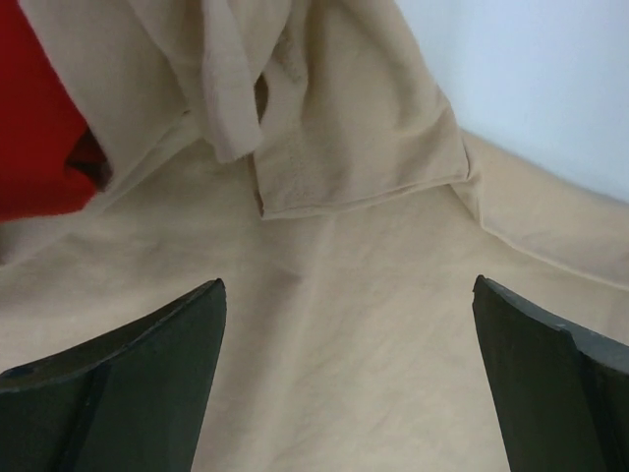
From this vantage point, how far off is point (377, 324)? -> 8.8 inches
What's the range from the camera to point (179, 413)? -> 4.4 inches
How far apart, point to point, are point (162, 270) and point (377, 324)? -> 4.3 inches
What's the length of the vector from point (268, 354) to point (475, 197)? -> 5.3 inches
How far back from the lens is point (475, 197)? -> 8.7 inches
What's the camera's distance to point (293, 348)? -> 8.3 inches
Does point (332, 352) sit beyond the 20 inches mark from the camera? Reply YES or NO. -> NO
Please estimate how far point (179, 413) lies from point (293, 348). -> 4.0 inches
